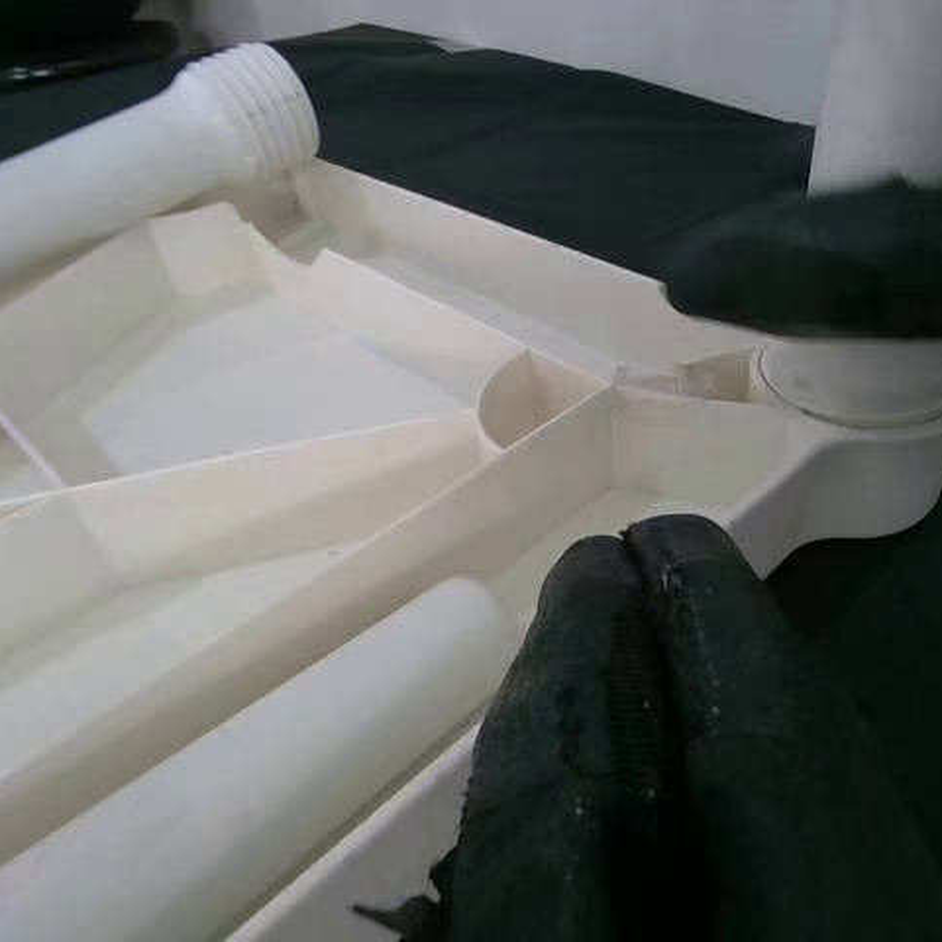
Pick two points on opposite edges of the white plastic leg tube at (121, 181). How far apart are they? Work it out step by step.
True size ≈ 3.9 cm
Endpoints: (97, 122), (138, 220)
Apparent size = √((138 - 97)² + (220 - 122)²) = 106 px
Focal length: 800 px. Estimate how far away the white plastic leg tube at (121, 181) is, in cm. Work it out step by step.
Depth = focal length × true size / apparent size = 800 × 3.9 / 106 = 29.4 cm
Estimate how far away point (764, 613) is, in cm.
7.0
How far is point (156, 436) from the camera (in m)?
0.25
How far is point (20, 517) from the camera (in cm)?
19.2
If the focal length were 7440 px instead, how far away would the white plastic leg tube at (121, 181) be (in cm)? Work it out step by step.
Depth = focal length × true size / apparent size = 7440 × 3.9 / 106 = 273.7 cm
